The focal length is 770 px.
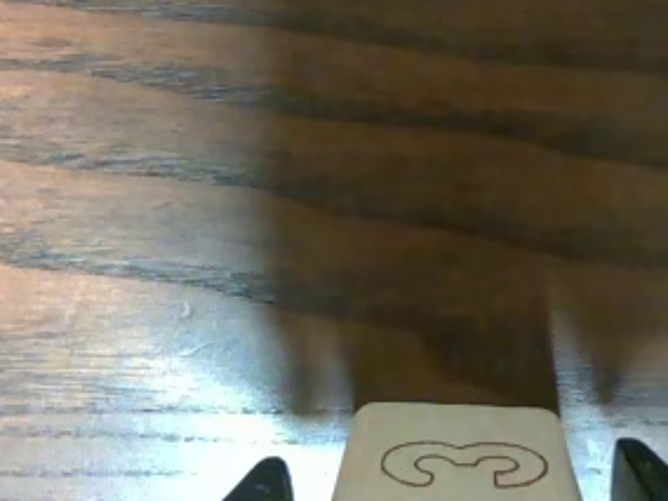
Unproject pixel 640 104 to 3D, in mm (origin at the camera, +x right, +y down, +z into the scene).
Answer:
(39, -19, 93)

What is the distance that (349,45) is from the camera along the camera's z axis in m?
0.097

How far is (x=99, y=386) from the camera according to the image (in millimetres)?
115

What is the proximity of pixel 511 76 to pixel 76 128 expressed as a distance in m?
0.058

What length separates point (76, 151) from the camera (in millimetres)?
107

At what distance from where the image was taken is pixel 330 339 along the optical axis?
10.8 centimetres

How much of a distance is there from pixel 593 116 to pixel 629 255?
0.019m

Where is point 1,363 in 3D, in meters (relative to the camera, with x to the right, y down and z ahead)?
(-0.047, 0.016, 0.117)

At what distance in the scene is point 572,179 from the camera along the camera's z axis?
0.318ft

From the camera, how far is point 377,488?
0.088 metres

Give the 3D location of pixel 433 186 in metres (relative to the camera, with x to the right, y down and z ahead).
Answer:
(0.014, -0.008, 0.100)

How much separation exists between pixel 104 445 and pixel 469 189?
6.6 cm

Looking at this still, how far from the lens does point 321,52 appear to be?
9.8 cm

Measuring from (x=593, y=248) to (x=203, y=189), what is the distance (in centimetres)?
5.3

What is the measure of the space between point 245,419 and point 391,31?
0.058m

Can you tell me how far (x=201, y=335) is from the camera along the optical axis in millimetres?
111

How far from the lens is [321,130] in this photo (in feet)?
0.331

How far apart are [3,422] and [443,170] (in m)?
0.075
